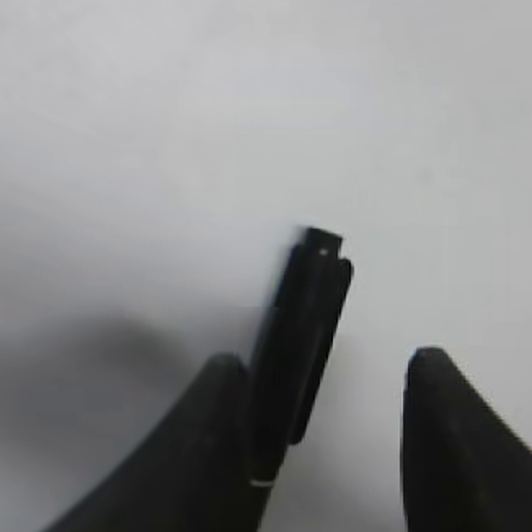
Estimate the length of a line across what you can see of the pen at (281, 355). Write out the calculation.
True size ~ 1.4 cm
Opposite edges: (255, 347), (324, 368)
Apparent size = sqrt((324 - 255)**2 + (368 - 347)**2) = 72 px
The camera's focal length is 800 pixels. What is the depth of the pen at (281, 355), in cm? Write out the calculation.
Depth = focal length * true size / apparent size = 800 * 1.4 / 72 = 15.6 cm
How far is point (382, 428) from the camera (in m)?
0.168
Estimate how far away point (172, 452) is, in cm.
8.9
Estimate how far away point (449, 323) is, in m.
0.170
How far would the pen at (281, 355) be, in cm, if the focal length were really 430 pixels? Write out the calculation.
Depth = focal length * true size / apparent size = 430 * 1.4 / 72 = 8.4 cm
